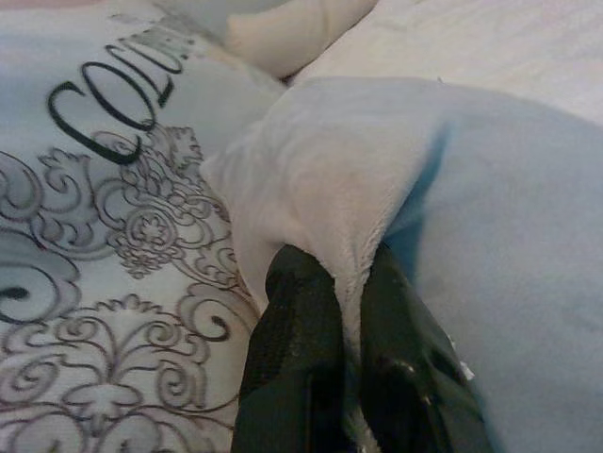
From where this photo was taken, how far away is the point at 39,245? 0.147 m
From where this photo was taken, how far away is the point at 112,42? 0.269 m
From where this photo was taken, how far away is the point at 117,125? 0.211 m
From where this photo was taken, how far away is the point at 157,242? 0.180 m
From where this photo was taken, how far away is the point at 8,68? 0.187 m
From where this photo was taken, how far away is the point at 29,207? 0.151 m
